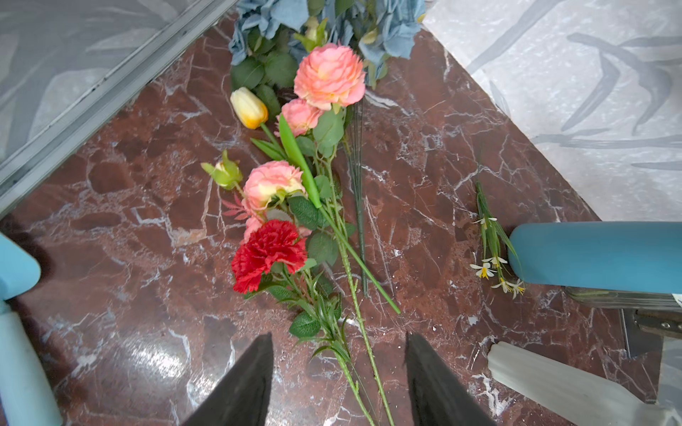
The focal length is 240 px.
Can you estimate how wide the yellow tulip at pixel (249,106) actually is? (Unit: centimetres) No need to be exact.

about 3 cm

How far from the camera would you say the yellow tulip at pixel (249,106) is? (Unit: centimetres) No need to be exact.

about 28 cm

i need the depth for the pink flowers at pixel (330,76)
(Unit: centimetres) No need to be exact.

about 23 cm

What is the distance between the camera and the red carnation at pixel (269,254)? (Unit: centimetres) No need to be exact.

about 20 cm

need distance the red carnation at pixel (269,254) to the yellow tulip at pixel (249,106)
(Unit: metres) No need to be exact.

about 0.17 m

